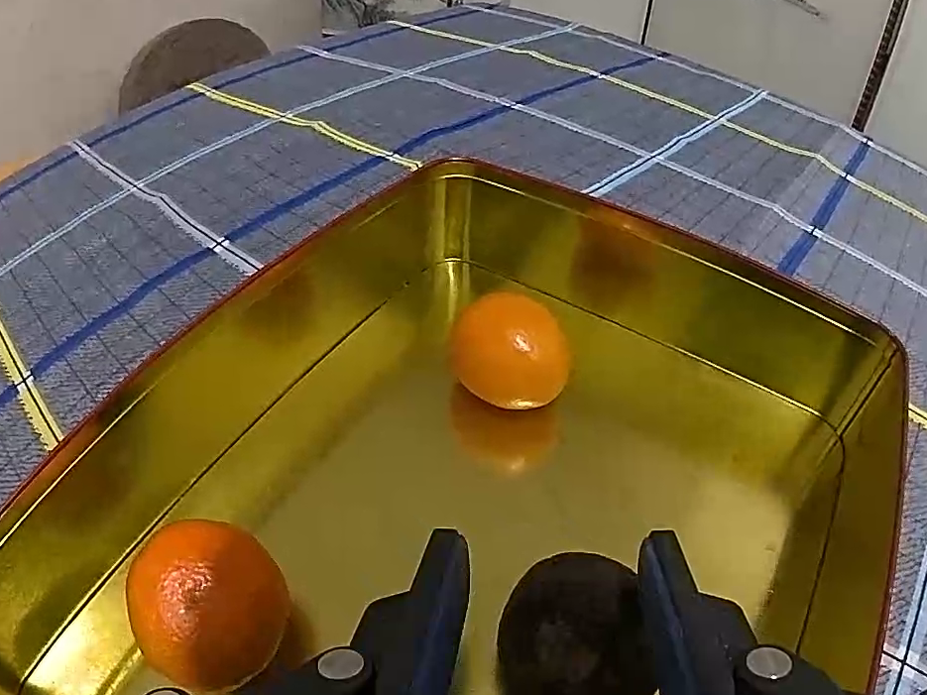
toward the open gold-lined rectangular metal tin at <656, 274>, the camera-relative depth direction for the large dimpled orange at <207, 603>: farther
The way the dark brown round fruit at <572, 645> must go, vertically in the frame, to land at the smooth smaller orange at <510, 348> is up.
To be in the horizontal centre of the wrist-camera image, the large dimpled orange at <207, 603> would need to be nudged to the right.
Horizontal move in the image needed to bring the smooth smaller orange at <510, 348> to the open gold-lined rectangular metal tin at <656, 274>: right.
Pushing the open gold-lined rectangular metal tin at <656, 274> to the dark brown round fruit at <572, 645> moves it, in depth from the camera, closer
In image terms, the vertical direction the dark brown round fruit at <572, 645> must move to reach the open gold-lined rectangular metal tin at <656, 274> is up.
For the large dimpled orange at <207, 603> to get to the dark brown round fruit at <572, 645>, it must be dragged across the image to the right.
